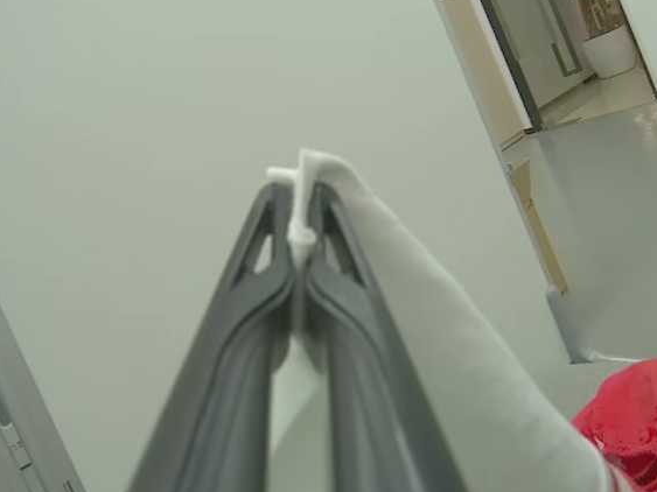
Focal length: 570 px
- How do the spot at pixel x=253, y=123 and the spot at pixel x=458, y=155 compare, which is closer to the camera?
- The spot at pixel x=253, y=123 is closer to the camera.
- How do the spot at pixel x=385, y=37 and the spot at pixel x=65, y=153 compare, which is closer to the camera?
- The spot at pixel x=65, y=153 is closer to the camera.
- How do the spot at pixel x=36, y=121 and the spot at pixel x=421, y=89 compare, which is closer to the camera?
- The spot at pixel x=36, y=121 is closer to the camera.
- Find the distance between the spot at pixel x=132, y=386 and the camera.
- 27.1 inches or so.
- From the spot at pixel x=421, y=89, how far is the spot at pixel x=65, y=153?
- That's roughly 27.2 inches.
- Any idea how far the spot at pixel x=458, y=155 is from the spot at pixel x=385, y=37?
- I get 10.7 inches.
